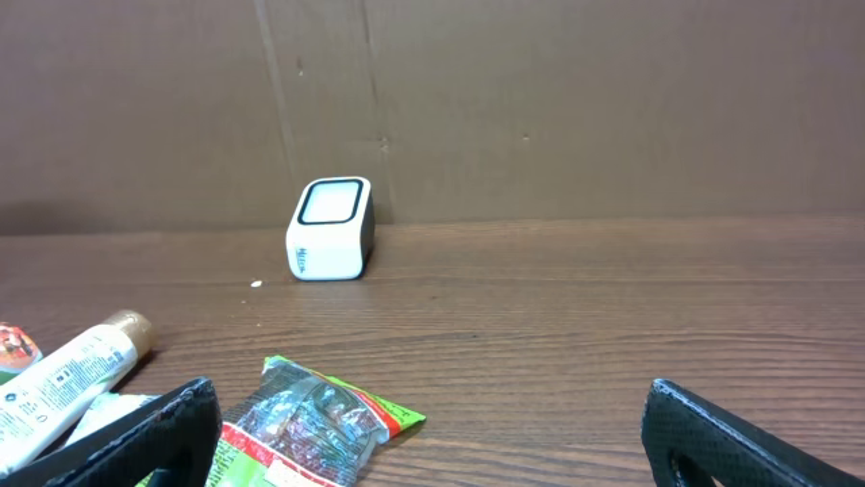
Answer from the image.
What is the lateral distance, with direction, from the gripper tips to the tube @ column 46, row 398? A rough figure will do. 11 in to the left.
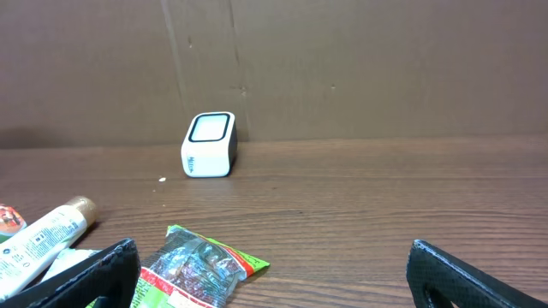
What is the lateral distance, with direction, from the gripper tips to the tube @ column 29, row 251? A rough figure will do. 11 in to the left.
